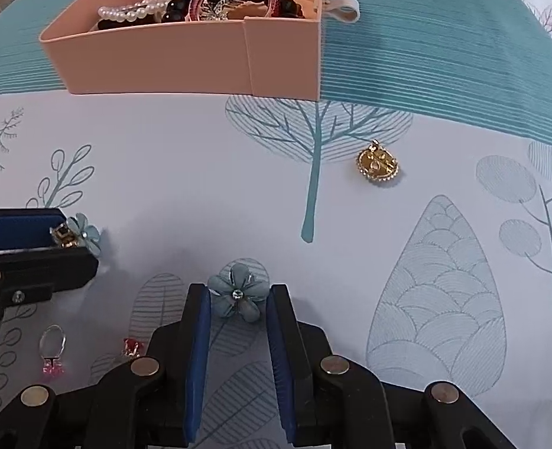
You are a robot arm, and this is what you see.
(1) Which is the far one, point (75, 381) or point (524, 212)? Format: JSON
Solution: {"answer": "point (524, 212)"}
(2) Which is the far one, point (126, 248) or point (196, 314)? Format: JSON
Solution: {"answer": "point (126, 248)"}
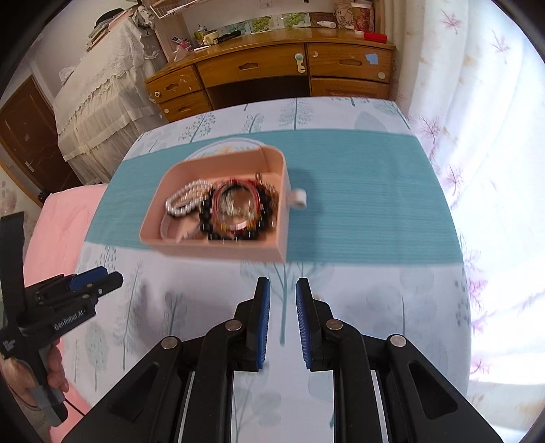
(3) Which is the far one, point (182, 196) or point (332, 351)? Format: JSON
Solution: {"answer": "point (182, 196)"}
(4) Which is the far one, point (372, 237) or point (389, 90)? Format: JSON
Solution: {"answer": "point (389, 90)"}
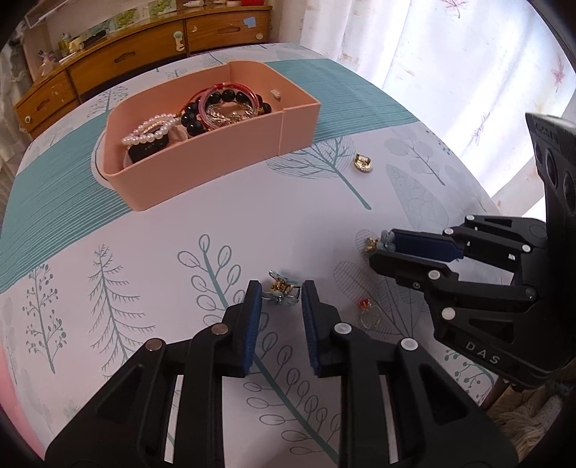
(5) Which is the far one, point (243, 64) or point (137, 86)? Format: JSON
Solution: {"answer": "point (137, 86)"}
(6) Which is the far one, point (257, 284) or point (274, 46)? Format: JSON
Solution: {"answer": "point (274, 46)"}
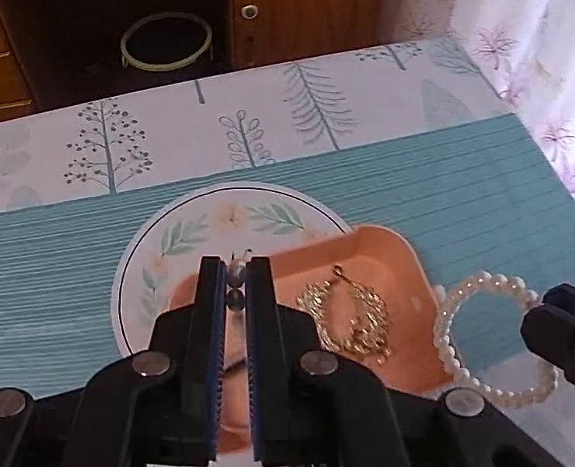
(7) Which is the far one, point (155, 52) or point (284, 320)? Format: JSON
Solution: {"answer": "point (155, 52)"}
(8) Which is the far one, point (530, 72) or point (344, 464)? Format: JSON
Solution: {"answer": "point (530, 72)"}
